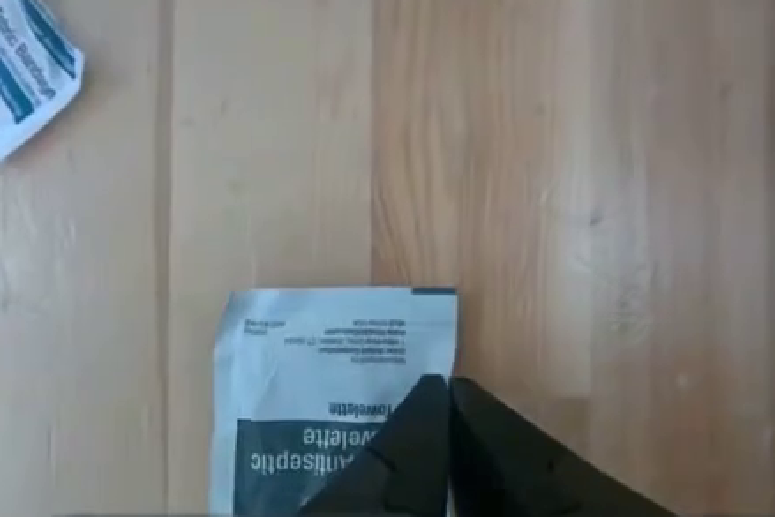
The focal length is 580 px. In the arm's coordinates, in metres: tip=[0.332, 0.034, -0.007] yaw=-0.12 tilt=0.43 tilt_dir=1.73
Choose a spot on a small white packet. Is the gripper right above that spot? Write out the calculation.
Small white packet: pixel (6, 60)
Going straight down, the gripper lands at: (448, 397)
Gap right in the image: about -0.097 m
Gap up in the image: about 0.072 m
Image right, in the arm's axes = (cos(yaw), sin(yaw)) = (cos(-0.12), sin(-0.12)) = (0.993, -0.120)
Image up, in the arm's axes = (-sin(yaw), cos(yaw)) = (0.120, 0.993)
Move = gap right * image right + gap up * image up = -0.097 * (0.993, -0.120) + 0.072 * (0.120, 0.993) = (-0.088, 0.083) m
Goal = tip + move = (0.332, 0.034) + (-0.088, 0.083) = (0.244, 0.117) m
Length of the move = sqrt((-0.088)^2 + 0.083^2) = 0.121 m
Lined up (within 0.02 m)? 0.121 >= 0.02, so no
